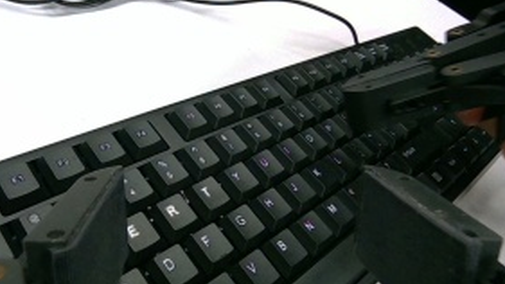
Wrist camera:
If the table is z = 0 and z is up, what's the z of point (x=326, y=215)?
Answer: 0.8 inches
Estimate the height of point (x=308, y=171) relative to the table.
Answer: 0.9 inches
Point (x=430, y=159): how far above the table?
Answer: 0.7 inches
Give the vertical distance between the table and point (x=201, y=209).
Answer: 0.8 inches
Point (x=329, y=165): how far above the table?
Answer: 0.9 inches
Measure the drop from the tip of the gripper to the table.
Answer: 2.7 inches
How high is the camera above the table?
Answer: 6.0 inches
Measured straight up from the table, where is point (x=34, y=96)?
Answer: 0.0 inches
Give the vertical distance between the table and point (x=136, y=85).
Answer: 0.0 inches
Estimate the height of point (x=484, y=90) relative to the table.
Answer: 3.4 inches
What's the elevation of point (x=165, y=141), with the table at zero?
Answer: 0.8 inches
